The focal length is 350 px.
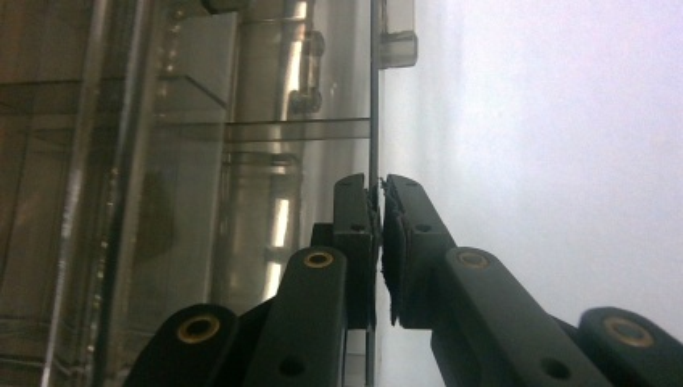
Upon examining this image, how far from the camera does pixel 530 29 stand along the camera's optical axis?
0.504 feet

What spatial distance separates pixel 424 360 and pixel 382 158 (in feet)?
0.285

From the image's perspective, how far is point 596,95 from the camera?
14.5cm

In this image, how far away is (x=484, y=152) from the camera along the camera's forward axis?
15.0 centimetres

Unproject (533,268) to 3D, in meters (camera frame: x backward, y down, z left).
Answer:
(-0.141, 0.030, -0.078)

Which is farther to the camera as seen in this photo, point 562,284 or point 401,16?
point 401,16

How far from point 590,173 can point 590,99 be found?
0.104 feet

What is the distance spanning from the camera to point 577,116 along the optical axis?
0.146 metres

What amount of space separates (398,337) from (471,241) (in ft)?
0.166

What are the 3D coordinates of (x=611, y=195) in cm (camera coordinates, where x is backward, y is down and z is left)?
(-13.9, 0.1, -10.8)

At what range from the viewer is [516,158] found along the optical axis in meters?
0.148

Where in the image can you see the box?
(372, 121)

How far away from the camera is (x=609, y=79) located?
0.145m

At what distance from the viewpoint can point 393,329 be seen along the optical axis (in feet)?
0.476

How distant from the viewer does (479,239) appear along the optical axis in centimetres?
14.6

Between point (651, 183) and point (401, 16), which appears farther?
point (401, 16)

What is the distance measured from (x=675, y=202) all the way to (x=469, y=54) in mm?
101
